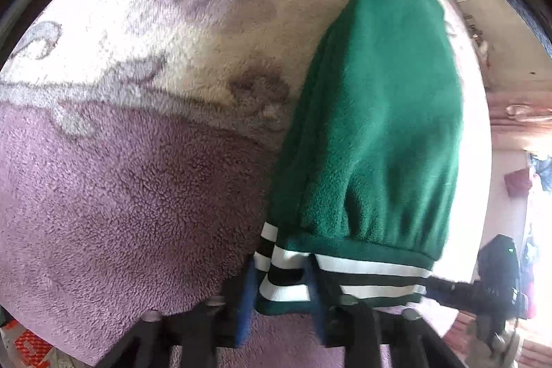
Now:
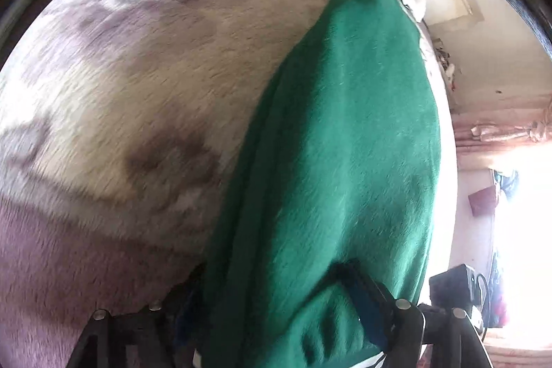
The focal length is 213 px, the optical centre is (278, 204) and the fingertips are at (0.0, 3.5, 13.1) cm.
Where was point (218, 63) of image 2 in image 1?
[283, 30]
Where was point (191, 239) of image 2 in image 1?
[272, 135]
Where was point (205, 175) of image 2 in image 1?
[281, 97]
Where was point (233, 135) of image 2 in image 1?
[298, 75]
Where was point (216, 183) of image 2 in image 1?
[289, 103]
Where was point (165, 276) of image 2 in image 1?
[251, 157]
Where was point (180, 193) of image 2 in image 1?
[265, 105]
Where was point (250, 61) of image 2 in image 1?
[305, 30]
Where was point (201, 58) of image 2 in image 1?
[271, 27]
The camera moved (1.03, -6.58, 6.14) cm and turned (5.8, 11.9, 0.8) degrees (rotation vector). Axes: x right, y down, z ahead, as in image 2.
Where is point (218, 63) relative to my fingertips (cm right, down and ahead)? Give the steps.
Match in image 1: (283, 30)
Lens distortion: too large to triangulate
Estimated depth: about 13.2 cm
Right of the camera: about -4.5 cm
Down from the camera: about -10.7 cm
From the fingertips = (right, down, depth) - fingertips = (-4.5, -10.7, 13.2) - (0.0, 3.5, 13.1) = (-4.5, -14.2, 0.1) cm
Is that point where the fingertips would close? no
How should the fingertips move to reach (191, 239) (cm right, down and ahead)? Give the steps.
Match in image 1: (272, 135)
Lens distortion: small
With the camera's turn undone = (272, 135) rotated by (-5.8, -11.9, -0.8) degrees = (227, 157)
Disparity in y = 157 - 239 = -82 px
Pixels from centre = 157 - 204 = -47 px
Depth = (focal length * move down - pixels from centre * move ahead) / disparity = (213 * (-6.58) - (-47) * 6.14) / (-82) = (-1401.54 - (-288.58)) / (-82) = -1112.96 / (-82) = 13.6 cm
Right of the camera: about -5.9 cm
Down from the camera: about 2.4 cm
From the fingertips = (right, down, depth) - fingertips = (-5.9, 2.4, 13.6) - (0.0, 3.5, 13.1) = (-5.9, -1.1, 0.5) cm
Is that point where the fingertips would close? no
